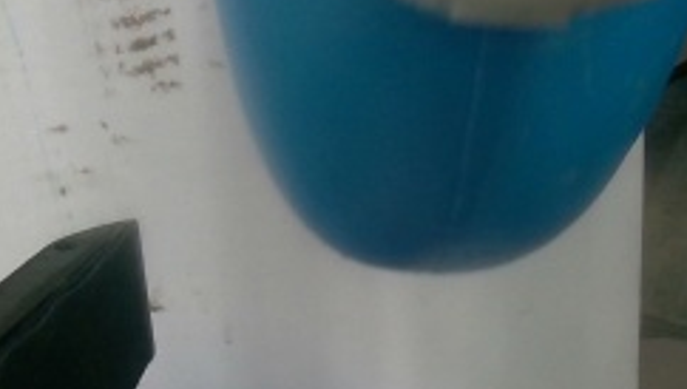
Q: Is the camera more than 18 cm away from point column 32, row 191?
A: Yes.
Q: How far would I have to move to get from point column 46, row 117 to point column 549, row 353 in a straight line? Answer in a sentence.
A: The distance is about 28.8 cm.
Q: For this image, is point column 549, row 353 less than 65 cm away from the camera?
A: Yes.
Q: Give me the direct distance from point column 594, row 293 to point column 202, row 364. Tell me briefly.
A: Around 21.5 cm.
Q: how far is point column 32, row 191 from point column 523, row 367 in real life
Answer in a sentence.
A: My estimate is 27.5 cm.
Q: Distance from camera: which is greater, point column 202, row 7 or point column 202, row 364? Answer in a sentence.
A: That would be point column 202, row 364.
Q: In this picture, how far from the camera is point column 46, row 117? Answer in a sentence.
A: The camera is 31.0 cm from point column 46, row 117.
